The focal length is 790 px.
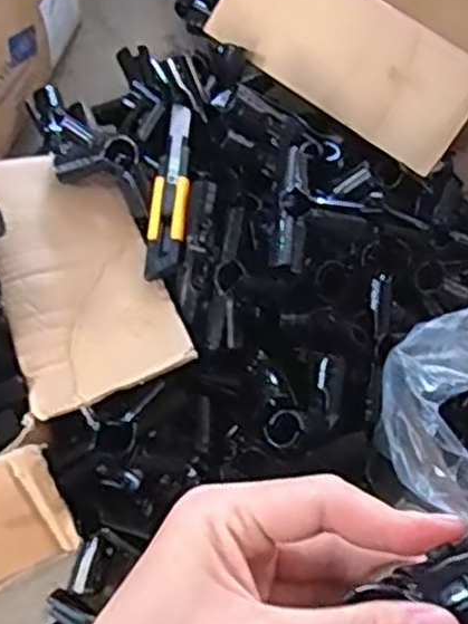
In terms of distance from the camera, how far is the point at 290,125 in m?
0.78

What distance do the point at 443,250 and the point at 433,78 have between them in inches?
7.26

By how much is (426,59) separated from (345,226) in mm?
246

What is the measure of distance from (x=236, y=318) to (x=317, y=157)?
0.18 meters

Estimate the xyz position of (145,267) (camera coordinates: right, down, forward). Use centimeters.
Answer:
(-7.7, -4.0, 72.1)

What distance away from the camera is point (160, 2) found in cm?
105.4

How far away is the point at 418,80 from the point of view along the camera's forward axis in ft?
2.73

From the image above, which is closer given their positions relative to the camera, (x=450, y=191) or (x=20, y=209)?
(x=20, y=209)

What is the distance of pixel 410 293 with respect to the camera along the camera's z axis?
77.1 centimetres

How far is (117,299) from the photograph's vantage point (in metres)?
0.72

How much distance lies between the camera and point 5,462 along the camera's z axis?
2.132 feet

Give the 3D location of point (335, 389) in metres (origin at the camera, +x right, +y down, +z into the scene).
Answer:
(0.091, 0.069, 0.704)

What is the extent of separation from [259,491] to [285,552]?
0.107 feet

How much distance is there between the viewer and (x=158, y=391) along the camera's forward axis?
685mm

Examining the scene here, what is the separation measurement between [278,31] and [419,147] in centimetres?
20.7

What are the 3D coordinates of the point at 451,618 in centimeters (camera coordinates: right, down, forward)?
(6.7, 9.5, 24.1)

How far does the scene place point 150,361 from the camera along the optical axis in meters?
0.69

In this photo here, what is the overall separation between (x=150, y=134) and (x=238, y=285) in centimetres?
19.1

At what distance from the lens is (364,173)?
2.426 ft

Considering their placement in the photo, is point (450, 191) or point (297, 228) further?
point (450, 191)
